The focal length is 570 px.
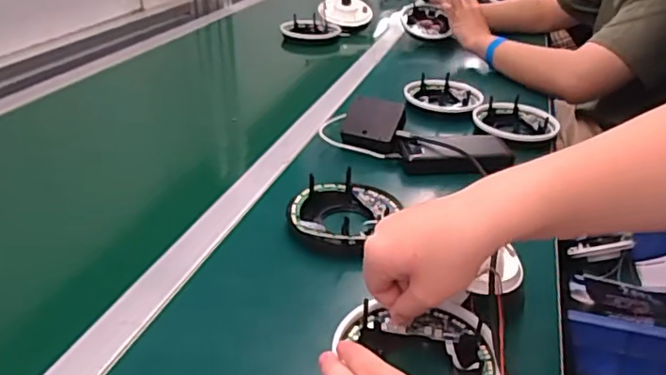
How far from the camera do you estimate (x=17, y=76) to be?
1071 mm

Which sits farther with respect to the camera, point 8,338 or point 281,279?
point 8,338

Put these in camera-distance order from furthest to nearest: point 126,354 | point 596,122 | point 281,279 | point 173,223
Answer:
point 173,223 > point 596,122 > point 281,279 > point 126,354

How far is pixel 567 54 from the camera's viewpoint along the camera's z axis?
3.201 ft

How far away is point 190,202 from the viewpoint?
179.6 centimetres

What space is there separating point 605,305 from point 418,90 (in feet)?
1.555

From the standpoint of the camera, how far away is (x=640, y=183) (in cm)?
38.9

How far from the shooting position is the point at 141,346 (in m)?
0.478

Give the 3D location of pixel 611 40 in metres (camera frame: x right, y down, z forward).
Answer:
(0.473, -0.249, 0.920)

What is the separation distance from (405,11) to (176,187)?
868 mm

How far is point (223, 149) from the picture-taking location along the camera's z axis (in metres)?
1.817

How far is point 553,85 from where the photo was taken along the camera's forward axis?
1.021 meters

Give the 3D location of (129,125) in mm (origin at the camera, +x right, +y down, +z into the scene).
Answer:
(-530, -165, 1578)

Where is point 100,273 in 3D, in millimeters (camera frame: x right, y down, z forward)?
(-615, 230, 1615)

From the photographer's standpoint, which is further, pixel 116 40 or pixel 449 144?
pixel 116 40

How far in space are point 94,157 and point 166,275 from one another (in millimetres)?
1100

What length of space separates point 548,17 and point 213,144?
3.371ft

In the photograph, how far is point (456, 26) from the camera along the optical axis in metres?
1.159

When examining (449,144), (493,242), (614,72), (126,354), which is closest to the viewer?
(493,242)

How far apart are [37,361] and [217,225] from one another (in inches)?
46.24

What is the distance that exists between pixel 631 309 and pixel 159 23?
1.189 meters

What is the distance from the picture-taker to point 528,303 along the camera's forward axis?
521 mm

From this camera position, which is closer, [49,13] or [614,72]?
[614,72]
